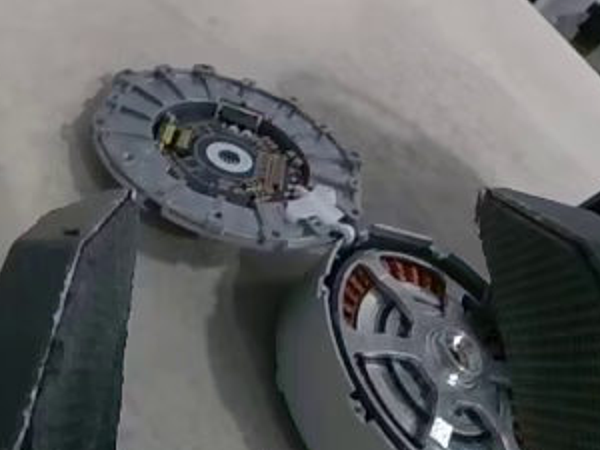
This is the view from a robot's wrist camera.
- The spot at [79, 87]: more than 30 cm from the lens or not?
= No.
- Find the depth of the spot at [219, 323]. (in cm) Round it. Leave out the unit.
= 17
- Distance of the spot at [211, 175] from the lens? (in cm) Round it. Leave out the unit.
= 20
- Identify whichever of the spot at [43, 93] and the spot at [577, 223] lies farther from the camera.
= spot at [43, 93]
- Estimate how far from the lens the spot at [161, 215] is. (in cm) Round it. Leave out the unit.
= 18
